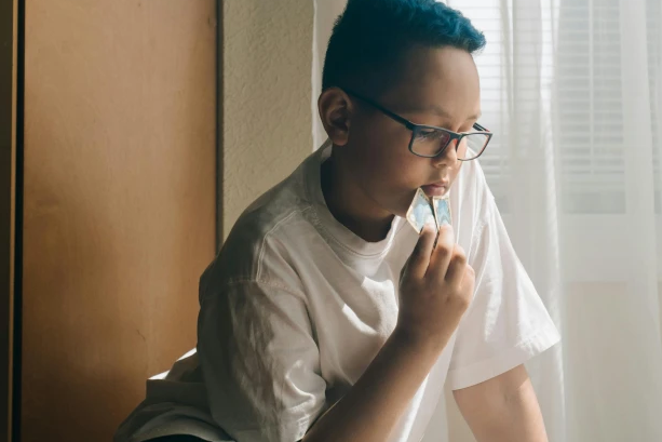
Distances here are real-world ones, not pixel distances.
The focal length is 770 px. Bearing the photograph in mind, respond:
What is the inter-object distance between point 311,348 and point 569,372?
2.73ft

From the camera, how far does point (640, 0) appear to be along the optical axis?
1.55 metres

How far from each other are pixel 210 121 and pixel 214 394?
73cm

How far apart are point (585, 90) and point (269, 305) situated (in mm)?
990

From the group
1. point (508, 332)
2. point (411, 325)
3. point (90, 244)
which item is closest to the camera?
point (411, 325)

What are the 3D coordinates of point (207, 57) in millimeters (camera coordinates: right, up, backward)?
(-246, 326, -1530)

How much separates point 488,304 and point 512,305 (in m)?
0.04

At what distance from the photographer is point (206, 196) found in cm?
155

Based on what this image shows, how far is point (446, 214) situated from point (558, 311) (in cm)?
63

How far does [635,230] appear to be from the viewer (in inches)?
62.2

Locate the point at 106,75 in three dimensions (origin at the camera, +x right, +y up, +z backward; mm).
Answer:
(-417, 271, -1421)

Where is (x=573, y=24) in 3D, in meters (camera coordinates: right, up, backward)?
(0.51, 0.41, -1.61)

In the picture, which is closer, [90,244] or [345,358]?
[345,358]

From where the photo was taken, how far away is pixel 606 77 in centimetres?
162

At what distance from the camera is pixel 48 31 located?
1366 mm

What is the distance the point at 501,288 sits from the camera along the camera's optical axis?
3.87 feet

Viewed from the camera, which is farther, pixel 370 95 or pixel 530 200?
pixel 530 200

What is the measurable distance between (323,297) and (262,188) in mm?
576

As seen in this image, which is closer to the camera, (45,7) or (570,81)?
(45,7)

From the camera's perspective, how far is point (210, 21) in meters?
1.52

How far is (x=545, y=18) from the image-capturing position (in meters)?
1.55

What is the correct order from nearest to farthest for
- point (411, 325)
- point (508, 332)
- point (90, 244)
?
point (411, 325) → point (508, 332) → point (90, 244)

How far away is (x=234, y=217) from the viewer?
5.12ft
